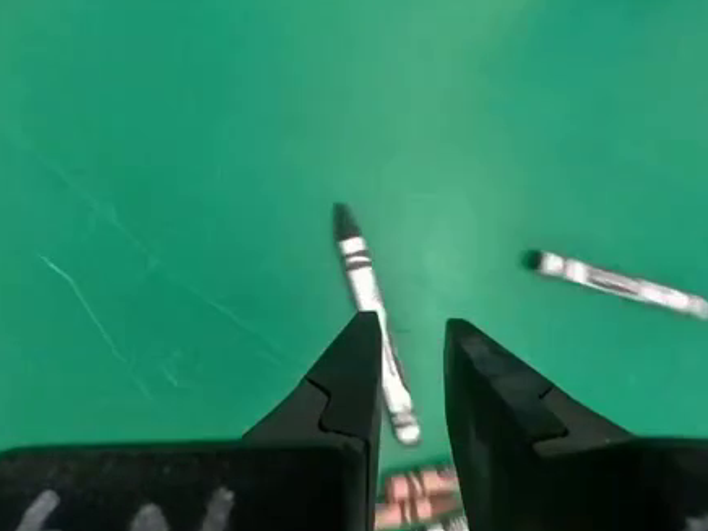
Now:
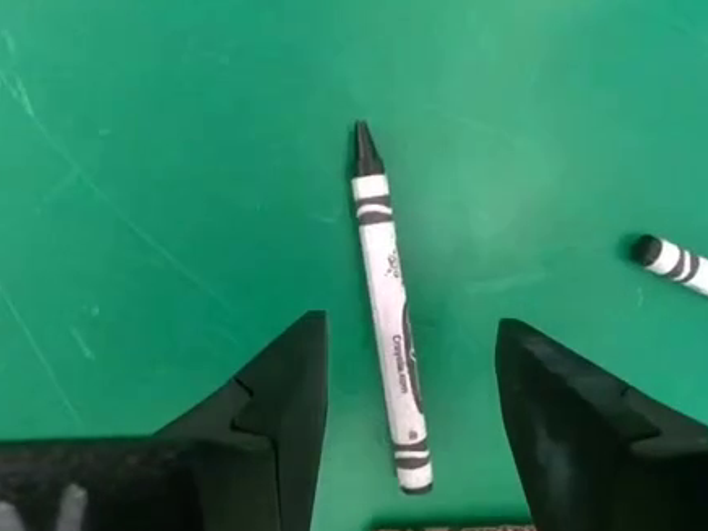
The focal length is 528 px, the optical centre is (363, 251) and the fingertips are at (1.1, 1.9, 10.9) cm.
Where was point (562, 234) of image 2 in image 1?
[481, 256]
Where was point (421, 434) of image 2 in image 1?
[409, 405]
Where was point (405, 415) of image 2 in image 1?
[396, 392]
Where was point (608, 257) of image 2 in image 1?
[513, 267]
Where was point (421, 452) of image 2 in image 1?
[411, 418]
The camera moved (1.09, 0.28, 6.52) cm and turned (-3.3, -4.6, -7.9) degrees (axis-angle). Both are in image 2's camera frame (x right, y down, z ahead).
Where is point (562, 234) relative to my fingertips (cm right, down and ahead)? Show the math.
Same point in image 1: (481, 256)
Lens distortion: small
Corrected for the turn = (481, 256) rotated by (3.3, 4.6, 7.9) degrees = (527, 245)
Disparity in x = 527 - 562 = -35 px
Pixels from centre = 527 - 363 = 164 px
Depth = (focal length * move right - pixels from centre * move ahead) / disparity = (528 * 1.09 - 164 * 6.52) / (-35) = (575.52 - 1069.28) / (-35) = -493.76 / (-35) = 14.1 cm
Right of the camera = (x - centre x) * depth / focal length = (562 - 363) * 14.1 / 528 = 5.3 cm
Down from the camera = (y - centre y) * depth / focal length = (234 - 251) * 14.1 / 528 = -0.5 cm
From the fingertips = (right, down, depth) - fingertips = (5.3, -0.5, 14.1) - (1.1, 1.9, 10.9) = (4.2, -2.4, 3.2) cm
Would the fingertips close on that exact spot? no
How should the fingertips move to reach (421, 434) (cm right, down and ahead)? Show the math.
Same point in image 1: (409, 405)
Lens distortion: small
Corrected for the turn = (409, 405) rotated by (3.3, 4.6, 7.9) degrees = (431, 381)
Disparity in y = 381 - 434 = -53 px
Pixels from centre = 381 - 251 = 130 px
Depth = (focal length * move down - pixels from centre * move ahead) / disparity = (528 * 0.28 - 130 * 6.52) / (-53) = (147.84 - 847.6) / (-53) = -699.76 / (-53) = 13.2 cm
Right of the camera = (x - centre x) * depth / focal length = (421 - 363) * 13.2 / 528 = 1.4 cm
Down from the camera = (y - centre y) * depth / focal length = (434 - 251) * 13.2 / 528 = 4.6 cm
From the fingertips = (right, down, depth) - fingertips = (1.4, 4.6, 13.2) - (1.1, 1.9, 10.9) = (0.3, 2.7, 2.3) cm
Would the fingertips close on that exact spot? no
